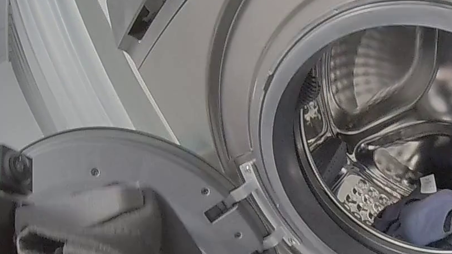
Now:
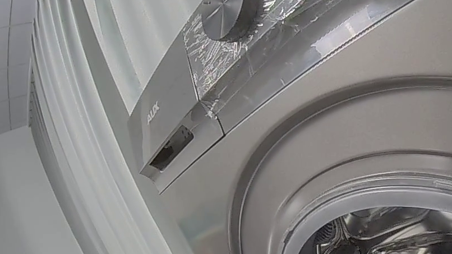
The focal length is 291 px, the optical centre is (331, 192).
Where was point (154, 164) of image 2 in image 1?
[132, 32]
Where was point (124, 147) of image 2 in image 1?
[106, 60]
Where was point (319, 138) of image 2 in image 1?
out of view
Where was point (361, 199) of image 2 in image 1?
[347, 22]
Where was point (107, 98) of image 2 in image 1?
[88, 12]
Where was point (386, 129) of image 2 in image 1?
out of view
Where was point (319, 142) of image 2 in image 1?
out of view
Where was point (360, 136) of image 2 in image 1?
out of view
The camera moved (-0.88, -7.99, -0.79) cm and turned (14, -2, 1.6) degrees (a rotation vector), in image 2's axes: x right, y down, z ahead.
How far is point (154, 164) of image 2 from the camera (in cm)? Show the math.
Same point in image 1: (132, 32)
Lens distortion: too large to triangulate
Depth ≈ 36.0 cm
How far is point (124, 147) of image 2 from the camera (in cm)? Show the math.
Same point in image 1: (106, 60)
Lens distortion: too large to triangulate
Depth ≈ 116.1 cm
